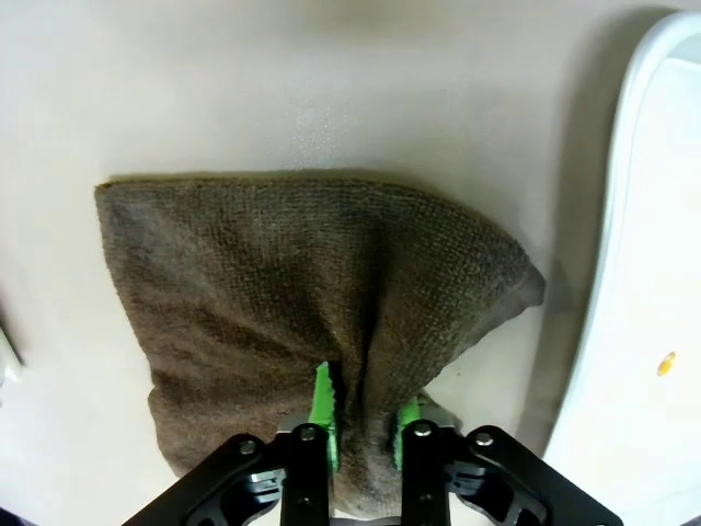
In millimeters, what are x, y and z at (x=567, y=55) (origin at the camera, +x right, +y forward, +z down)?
(69, 101, -69)

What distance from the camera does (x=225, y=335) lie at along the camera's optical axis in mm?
144

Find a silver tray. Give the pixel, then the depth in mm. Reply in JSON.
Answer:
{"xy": [641, 274], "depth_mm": 131}

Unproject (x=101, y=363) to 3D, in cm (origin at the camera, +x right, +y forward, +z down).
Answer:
(-12.4, 16.9, 4.6)

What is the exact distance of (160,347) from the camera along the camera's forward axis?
15.2 centimetres

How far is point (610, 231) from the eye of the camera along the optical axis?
0.098m

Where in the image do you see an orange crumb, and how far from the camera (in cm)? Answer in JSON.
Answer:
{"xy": [665, 364], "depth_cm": 15.3}

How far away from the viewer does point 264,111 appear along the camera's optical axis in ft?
0.378

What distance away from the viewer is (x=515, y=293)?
134 mm

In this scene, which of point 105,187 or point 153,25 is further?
point 105,187

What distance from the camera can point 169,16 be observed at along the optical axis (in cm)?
10.0

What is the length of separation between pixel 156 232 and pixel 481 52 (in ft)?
0.403

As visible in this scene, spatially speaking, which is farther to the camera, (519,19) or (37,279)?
(37,279)

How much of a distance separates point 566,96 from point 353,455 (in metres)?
0.147

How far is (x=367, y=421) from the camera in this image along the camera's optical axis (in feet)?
0.420

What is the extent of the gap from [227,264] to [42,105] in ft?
0.332

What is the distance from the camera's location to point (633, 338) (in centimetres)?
14.5

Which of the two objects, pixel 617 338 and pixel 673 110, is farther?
pixel 617 338

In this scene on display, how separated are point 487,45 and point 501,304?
3.45 inches
